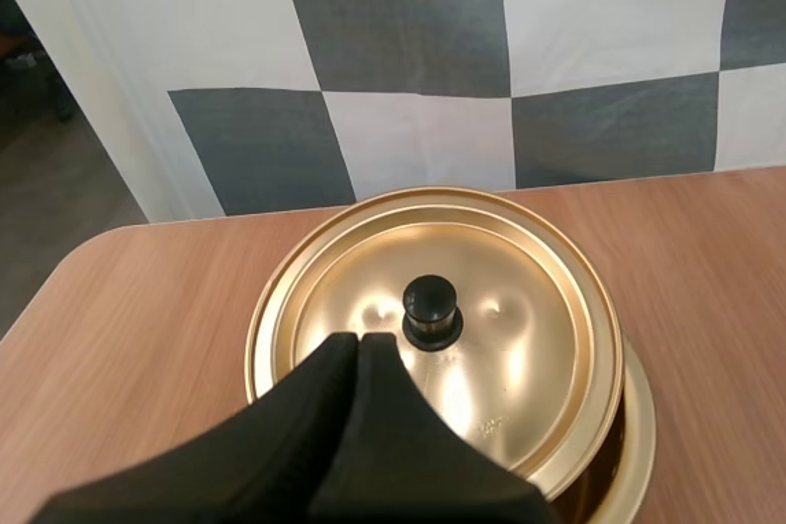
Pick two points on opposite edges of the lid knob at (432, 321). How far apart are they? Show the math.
Physical size ≈ 3.4 cm
Edge pixels: (432, 275), (432, 350)
Apparent size = 350 - 275 = 75 px
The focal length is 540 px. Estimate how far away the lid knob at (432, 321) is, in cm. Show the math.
Depth = focal length * physical size / apparent size = 540 * 3.4 / 75 = 24.5 cm
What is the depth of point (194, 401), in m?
0.33
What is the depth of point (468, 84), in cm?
40.6
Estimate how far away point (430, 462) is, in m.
0.06
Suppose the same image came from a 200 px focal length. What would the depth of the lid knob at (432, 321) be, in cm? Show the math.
Depth = focal length * physical size / apparent size = 200 * 3.4 / 75 = 9.1 cm
